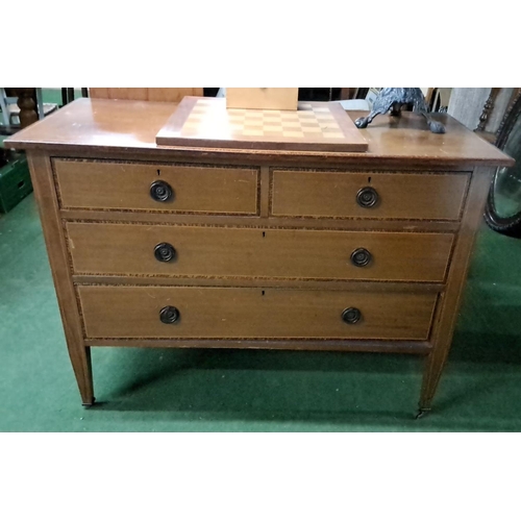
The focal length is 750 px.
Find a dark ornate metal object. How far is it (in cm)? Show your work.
Pixel: (397, 103)
Opposite edges: (373, 103), (444, 126)
Size in the image = √((444 - 373)² + (126 - 103)²) = 75 px
Actual size ≈ 17.9 cm
Depth = focal length · actual size / size in the image = 750 · 17.9 / 75 = 179.0 cm
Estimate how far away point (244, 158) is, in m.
1.628
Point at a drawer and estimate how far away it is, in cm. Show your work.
Pixel: (257, 253)
Opposite edges: (70, 247), (448, 256)
Size in the image = √((448 - 70)² + (256 - 247)²) = 378 px
Actual size ≈ 88.0 cm
Depth = focal length · actual size / size in the image = 750 · 88.0 / 378 = 174.6 cm
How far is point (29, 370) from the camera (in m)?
2.066
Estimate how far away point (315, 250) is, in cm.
175.0
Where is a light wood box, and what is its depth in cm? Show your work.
Pixel: (263, 98)
Opposite edges: (226, 97), (297, 99)
Size in the image = √((297 - 226)² + (99 - 97)²) = 71 px
Actual size ≈ 17.1 cm
Depth = focal length · actual size / size in the image = 750 · 17.1 / 71 = 180.6 cm
